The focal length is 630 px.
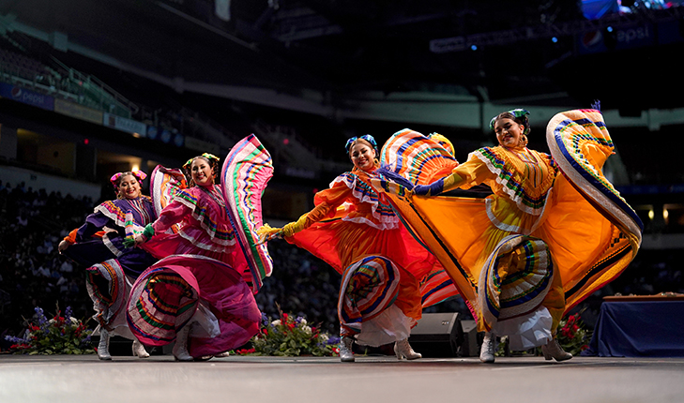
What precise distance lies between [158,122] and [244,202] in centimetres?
1362

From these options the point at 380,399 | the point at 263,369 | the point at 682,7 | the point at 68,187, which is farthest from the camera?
the point at 68,187

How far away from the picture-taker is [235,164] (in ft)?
17.0

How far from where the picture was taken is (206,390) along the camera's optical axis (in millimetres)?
2334

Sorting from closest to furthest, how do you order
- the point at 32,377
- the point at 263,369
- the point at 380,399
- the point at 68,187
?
1. the point at 380,399
2. the point at 32,377
3. the point at 263,369
4. the point at 68,187

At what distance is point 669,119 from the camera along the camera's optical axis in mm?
20453

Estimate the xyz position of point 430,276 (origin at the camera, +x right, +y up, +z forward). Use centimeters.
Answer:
(71, -60, 514)

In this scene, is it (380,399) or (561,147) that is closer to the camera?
(380,399)

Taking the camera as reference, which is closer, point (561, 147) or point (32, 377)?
point (32, 377)

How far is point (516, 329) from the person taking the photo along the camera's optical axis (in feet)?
12.9

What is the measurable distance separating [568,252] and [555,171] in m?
0.57

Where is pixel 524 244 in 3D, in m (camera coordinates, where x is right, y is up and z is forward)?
(1.16, -0.27, 4.02)

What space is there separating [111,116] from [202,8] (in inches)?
210

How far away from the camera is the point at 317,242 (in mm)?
5223

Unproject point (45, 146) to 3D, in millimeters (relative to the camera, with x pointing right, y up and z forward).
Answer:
(-7474, 1384, 15977)

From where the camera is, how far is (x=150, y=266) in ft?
17.2

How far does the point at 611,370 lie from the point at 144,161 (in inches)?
633

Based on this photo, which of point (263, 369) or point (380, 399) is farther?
point (263, 369)

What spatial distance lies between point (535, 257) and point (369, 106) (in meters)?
18.7

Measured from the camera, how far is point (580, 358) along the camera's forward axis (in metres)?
5.66

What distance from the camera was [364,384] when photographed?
2520 millimetres

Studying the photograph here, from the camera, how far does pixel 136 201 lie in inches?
233

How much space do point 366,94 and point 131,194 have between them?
17207 mm
